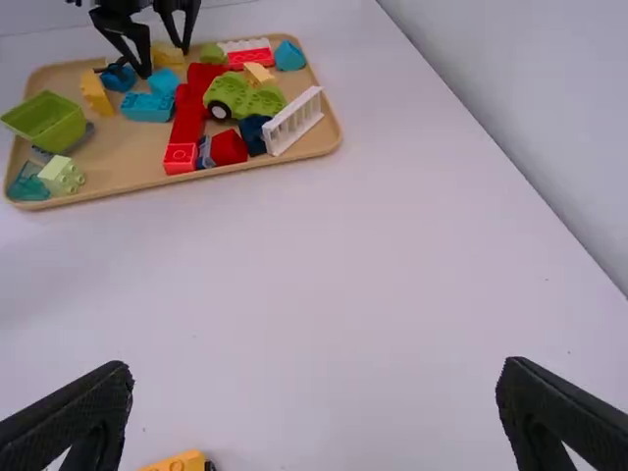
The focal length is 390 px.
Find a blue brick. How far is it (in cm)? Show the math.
Location: (140, 107)
Edges: (121, 105), (172, 109)
Apparent size = √((172 - 121)² + (109 - 105)²) = 51 px
Actual size ≈ 6.2 cm
Distance from the camera = focal length · actual size / apparent size = 390 · 6.2 / 51 = 47.4 cm
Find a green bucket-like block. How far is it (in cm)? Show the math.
Location: (64, 125)
Edges: (21, 104), (80, 138)
Apparent size = √((80 - 21)² + (138 - 104)²) = 68 px
Actual size ≈ 7.3 cm
Distance from the camera = focal length · actual size / apparent size = 390 · 7.3 / 68 = 41.9 cm
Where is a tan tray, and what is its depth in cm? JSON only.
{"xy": [119, 161], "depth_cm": 44.5}
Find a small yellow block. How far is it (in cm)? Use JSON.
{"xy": [256, 74], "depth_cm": 49.0}
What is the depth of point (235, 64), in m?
0.53
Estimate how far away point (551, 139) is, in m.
0.43
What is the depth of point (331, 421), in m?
0.30
